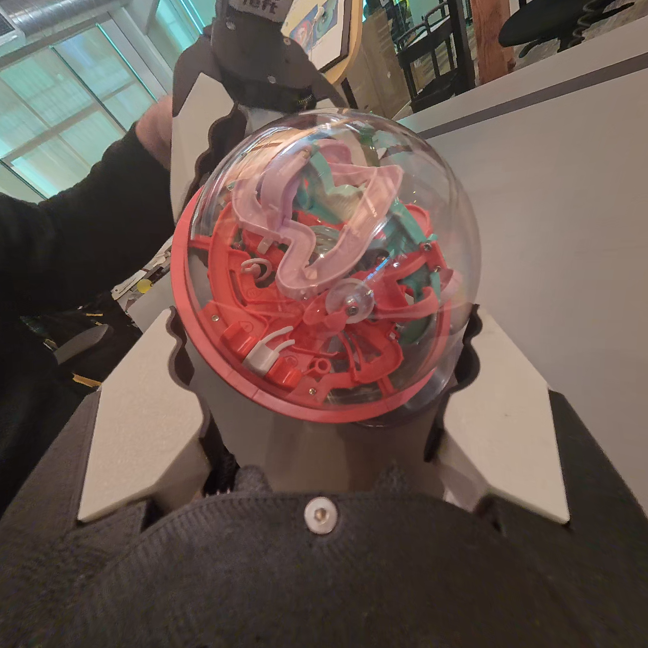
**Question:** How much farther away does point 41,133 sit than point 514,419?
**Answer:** approximately 374.7cm

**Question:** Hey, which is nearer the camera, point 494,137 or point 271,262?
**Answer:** point 271,262

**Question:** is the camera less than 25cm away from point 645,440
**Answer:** yes

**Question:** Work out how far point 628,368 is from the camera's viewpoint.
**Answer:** approximately 14.1cm

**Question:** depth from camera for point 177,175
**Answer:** approximately 16.3cm

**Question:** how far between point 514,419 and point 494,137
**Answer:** approximately 45.2cm

